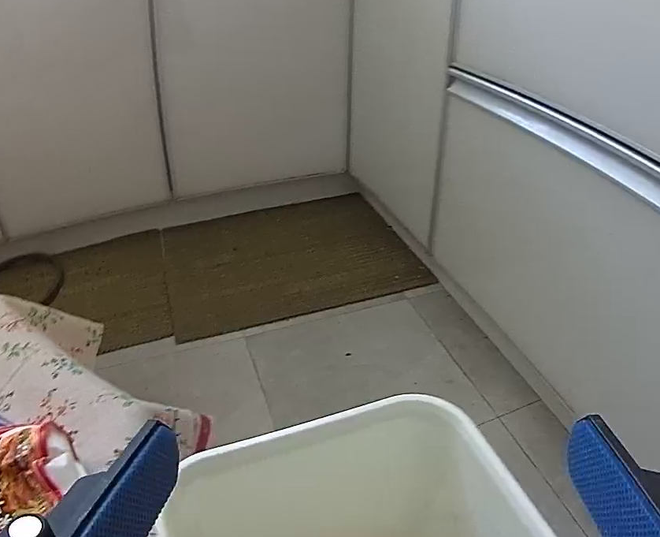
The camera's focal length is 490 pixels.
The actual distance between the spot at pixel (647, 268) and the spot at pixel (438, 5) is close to 46.7 centimetres.
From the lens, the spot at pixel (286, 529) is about 35.3 centimetres away.
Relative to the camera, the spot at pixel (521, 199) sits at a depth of 54.5 centimetres.
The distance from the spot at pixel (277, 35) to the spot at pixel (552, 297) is 71.1 centimetres.
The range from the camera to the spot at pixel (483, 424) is 61.8 centimetres.
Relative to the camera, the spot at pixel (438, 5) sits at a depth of 61.3 centimetres.
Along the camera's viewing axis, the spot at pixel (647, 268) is 37.8 centimetres out.
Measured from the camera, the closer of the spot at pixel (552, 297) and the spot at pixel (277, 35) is the spot at pixel (552, 297).
